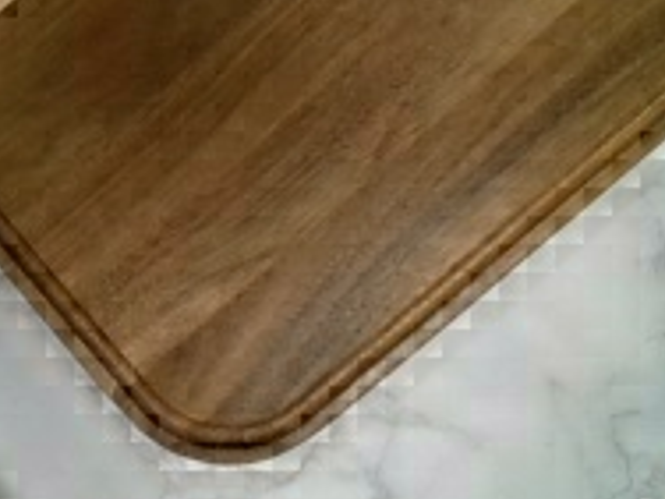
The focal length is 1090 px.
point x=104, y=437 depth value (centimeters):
46
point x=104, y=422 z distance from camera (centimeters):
46
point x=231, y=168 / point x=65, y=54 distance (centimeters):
9
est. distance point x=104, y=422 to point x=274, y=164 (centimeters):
13
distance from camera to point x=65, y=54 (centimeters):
45
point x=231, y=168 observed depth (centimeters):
45
